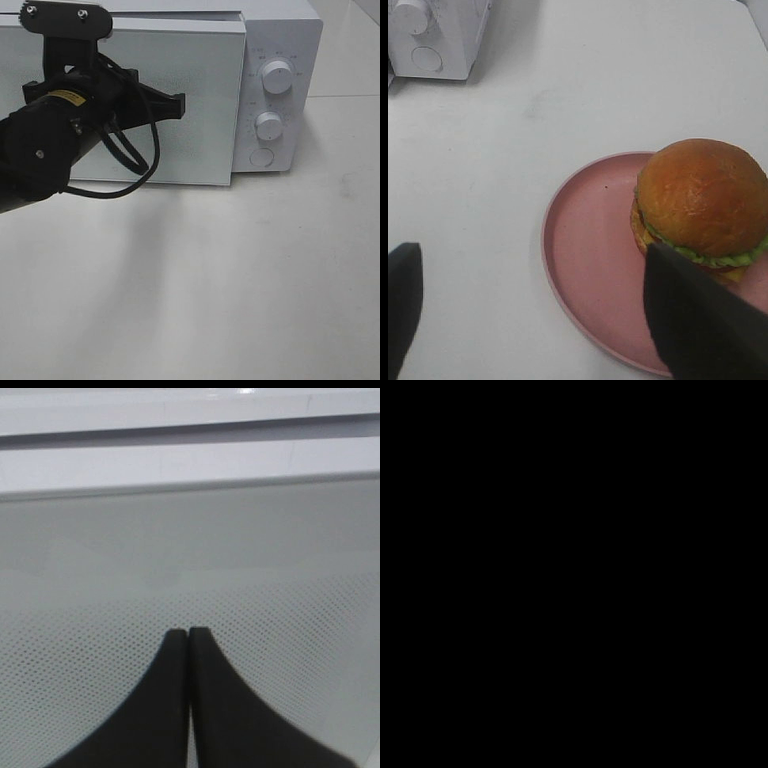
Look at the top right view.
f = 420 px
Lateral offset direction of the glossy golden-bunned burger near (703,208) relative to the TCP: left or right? Right.
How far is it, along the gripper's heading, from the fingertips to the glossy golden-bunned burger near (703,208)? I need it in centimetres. Around 14.5cm.
